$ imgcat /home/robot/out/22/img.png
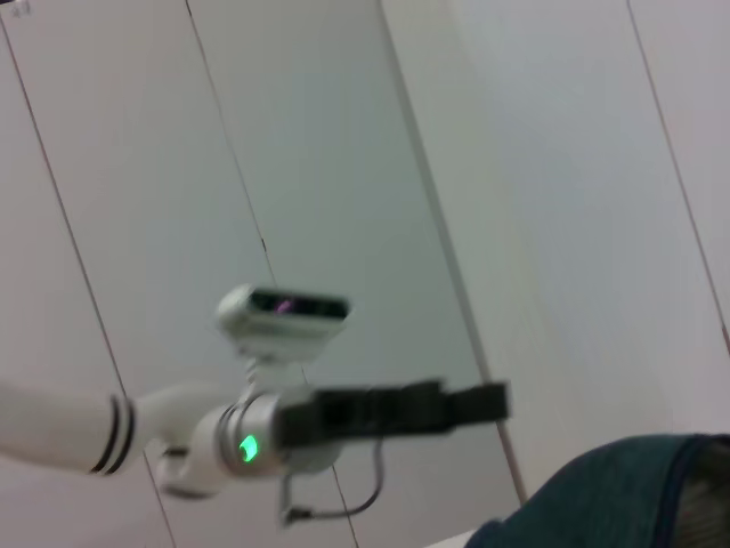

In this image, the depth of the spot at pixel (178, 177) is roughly 1.41 m.
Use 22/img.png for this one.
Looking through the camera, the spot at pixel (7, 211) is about 1.39 m away.
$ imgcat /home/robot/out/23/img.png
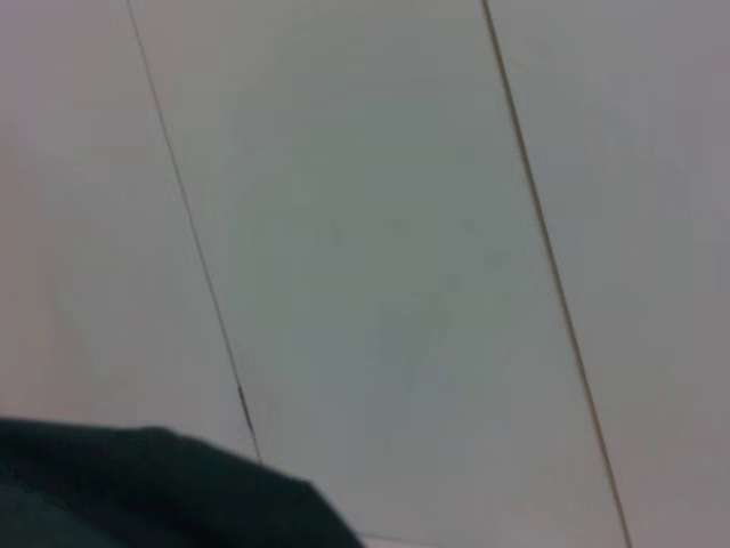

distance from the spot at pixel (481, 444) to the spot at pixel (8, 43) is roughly 0.73 m
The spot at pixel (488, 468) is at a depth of 0.48 m.
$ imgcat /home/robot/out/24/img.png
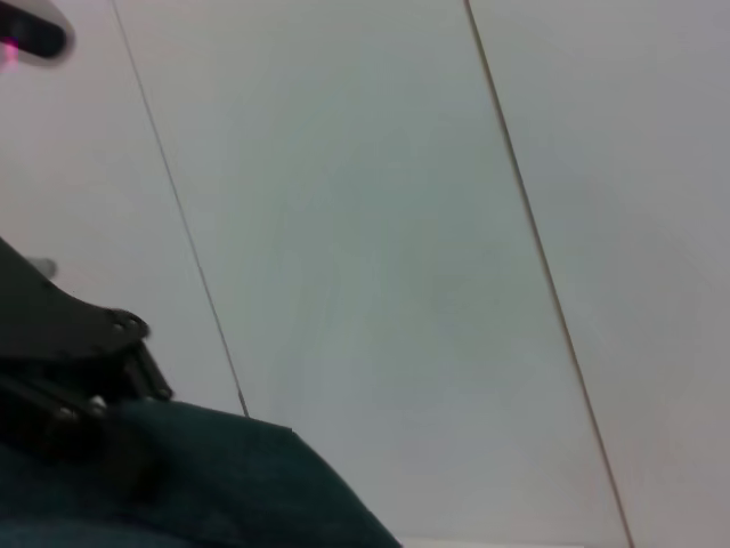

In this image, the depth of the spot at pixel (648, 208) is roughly 0.38 m.
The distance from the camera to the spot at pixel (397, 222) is 0.49 m.
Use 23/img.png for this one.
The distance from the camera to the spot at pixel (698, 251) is 0.36 m.
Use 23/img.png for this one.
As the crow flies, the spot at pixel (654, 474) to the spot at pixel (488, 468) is 0.11 m.
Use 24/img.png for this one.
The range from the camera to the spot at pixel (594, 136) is 0.39 m.
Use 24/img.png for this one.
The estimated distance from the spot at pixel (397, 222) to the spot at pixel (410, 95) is 0.09 m.
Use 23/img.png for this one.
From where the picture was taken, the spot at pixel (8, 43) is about 0.83 m away.
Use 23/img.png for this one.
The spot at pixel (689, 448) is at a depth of 0.39 m.
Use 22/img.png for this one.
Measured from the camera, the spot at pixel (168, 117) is 1.40 m away.
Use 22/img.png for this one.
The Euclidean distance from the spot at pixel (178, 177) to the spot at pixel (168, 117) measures 0.12 m.
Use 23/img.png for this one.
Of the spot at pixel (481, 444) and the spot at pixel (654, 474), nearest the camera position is the spot at pixel (654, 474).
